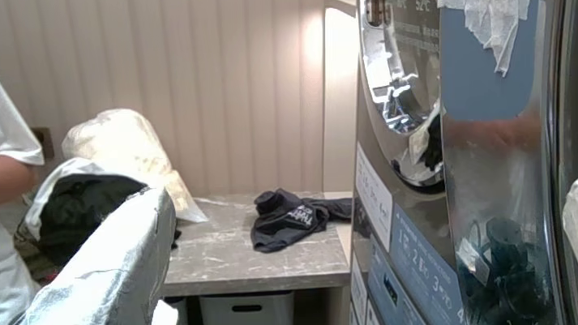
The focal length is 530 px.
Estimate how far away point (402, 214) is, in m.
0.704
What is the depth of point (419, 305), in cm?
66.5
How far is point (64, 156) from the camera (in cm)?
138.9
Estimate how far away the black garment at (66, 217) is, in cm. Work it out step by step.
Real size ≈ 21.6 cm
Opposite edges: (37, 245), (110, 176)
Size in the image = √((110 − 37)² + (245 − 176)²) = 100 px
Distance from the camera = focal length × real size ÷ size in the image = 530 × 21.6 ÷ 100 = 114.5 cm
